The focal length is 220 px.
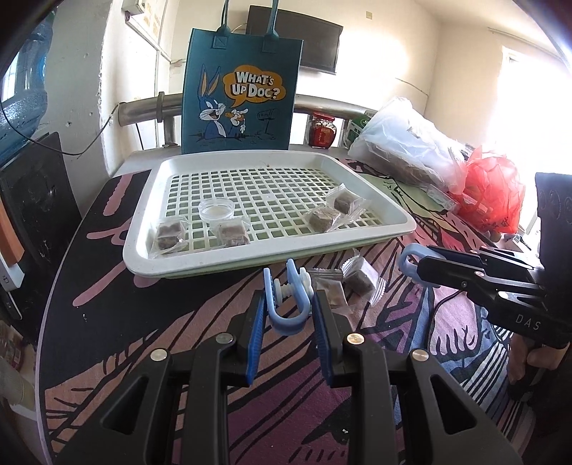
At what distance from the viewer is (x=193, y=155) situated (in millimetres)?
319

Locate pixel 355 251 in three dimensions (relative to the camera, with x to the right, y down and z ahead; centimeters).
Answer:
(7.6, 1.3, 23.7)

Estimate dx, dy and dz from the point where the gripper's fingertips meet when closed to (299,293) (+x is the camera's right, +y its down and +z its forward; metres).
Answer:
(0.006, -0.006, -0.017)

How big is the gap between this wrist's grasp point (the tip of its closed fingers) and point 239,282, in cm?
6.8

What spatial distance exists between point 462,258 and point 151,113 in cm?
62.5

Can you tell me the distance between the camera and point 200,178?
1.004ft

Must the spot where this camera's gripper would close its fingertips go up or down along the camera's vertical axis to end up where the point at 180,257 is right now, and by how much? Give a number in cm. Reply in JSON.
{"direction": "up", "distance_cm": 2.2}

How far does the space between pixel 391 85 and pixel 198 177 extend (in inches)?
88.17

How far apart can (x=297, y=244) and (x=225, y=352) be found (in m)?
0.114

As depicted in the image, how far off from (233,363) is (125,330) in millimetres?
121

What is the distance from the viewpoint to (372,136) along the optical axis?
49.7 cm

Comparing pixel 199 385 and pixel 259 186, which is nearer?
pixel 199 385

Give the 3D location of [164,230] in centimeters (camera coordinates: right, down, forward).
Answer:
(-11.2, -0.8, 17.7)

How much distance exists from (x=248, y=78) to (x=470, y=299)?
52.6 cm

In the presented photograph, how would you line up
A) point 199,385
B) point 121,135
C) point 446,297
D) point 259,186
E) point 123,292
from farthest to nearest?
point 121,135 > point 259,186 > point 446,297 > point 123,292 > point 199,385

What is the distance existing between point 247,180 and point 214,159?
0.075 m

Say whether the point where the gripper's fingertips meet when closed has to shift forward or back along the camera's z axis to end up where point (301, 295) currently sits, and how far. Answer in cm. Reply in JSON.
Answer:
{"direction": "back", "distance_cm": 1.8}

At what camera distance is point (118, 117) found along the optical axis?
34.8 cm

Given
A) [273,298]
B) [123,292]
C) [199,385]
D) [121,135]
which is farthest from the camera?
[121,135]

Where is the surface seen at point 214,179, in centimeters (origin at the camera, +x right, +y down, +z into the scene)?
(-10.9, -9.0, 30.6)

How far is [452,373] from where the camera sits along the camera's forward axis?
12.4 cm

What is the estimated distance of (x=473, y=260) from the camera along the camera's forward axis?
0.420ft

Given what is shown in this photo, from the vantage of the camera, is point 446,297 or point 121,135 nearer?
point 446,297

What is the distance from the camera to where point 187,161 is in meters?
0.314

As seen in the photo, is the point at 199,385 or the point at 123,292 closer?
the point at 199,385

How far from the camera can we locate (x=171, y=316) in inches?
5.72

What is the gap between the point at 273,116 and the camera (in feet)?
1.481
